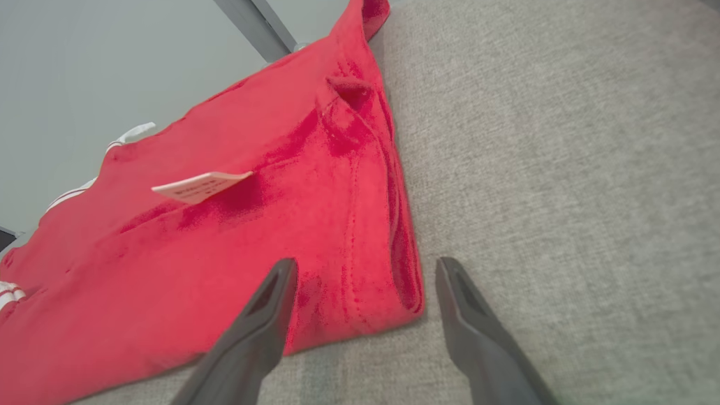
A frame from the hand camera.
[request] Checking: how far is the metal post at column 236, row 5 from my camera right now? No need to be exact.
[reply] 54 centimeters.
[request] Along the viewing direction, how far away is the spot at pixel column 616, row 175? No need to be exact.
[reply] 9 centimeters.
[request] Depth of the spot at pixel column 255, row 112 from the viewer? No need to be exact.
[reply] 22 centimeters.
[request] I want to know how far the metal post at column 236, row 5 is from the spot at pixel column 183, row 298. No need to be exact.
[reply] 53 centimeters.
[request] Looking at this photo, what's the depth of the spot at pixel column 188, row 311? No need to be exact.
[reply] 14 centimeters.
[request] Please tell me the depth of the spot at pixel column 548, row 214 as seen from the camera. No need to be exact.
[reply] 9 centimeters.
[request] What's the camera's distance to the spot at pixel column 183, row 298? No need to be exact.
[reply] 14 centimeters.
